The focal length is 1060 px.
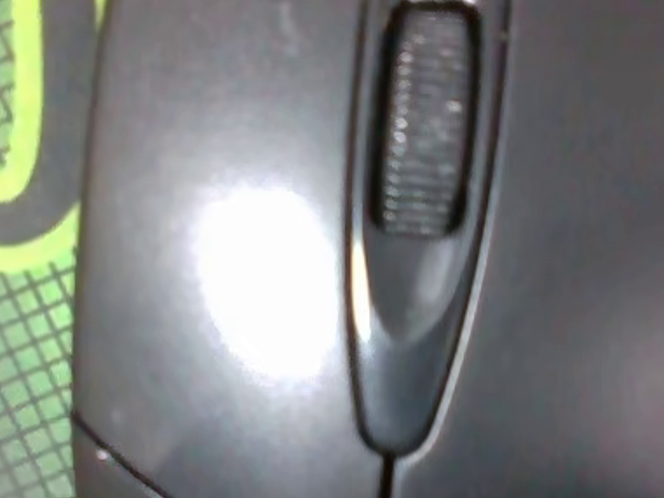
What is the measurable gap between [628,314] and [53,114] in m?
0.087

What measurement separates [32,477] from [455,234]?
8.6cm

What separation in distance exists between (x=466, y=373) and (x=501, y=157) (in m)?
0.018

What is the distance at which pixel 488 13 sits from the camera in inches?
3.44

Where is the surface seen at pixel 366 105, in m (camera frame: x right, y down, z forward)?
(0.003, -0.012, 0.087)

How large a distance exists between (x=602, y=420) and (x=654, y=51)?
0.031 metres

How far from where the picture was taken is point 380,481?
89mm

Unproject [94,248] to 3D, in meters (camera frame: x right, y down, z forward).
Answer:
(-0.020, 0.000, 0.092)

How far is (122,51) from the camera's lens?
9.1 cm

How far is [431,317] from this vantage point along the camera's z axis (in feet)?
0.288

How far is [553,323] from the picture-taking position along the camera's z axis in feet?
0.292

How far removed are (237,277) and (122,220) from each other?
0.037ft

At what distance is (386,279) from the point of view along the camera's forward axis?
0.087m

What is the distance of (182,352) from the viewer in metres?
0.089

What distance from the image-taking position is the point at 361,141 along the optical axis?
0.285ft

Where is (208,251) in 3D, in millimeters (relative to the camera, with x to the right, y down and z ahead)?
(-10, 0, 88)

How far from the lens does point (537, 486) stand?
9.0 cm
